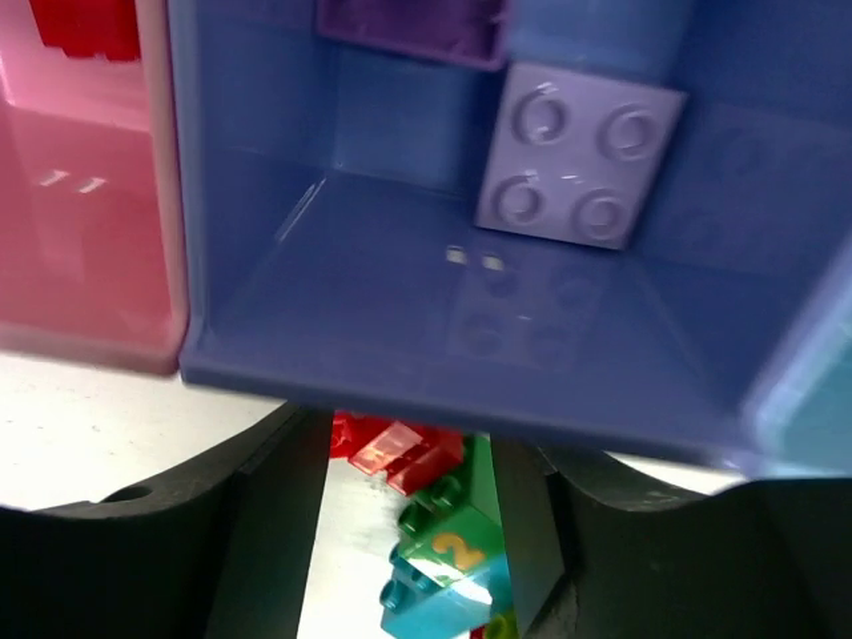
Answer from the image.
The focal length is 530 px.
Operator: If the lilac four-stud brick at <579, 156> is towed to the left on screen, is it being pulled toward the purple brick at <413, 27>?
Robot: yes
Operator: Split the photo with one vertical cut so the red brick at <83, 27> and the purple brick at <413, 27> land in different parts: is the purple brick at <413, 27> in the left or right part?
Robot: right
Operator: If a rail moved the gripper sideways until it reached the red brick at <83, 27>, would it carry the gripper right or left in the camera image?
Robot: left
Operator: If the robot was trying to centre the pink tray at <80, 200>, did its aim overshoot to the right?
Robot: yes
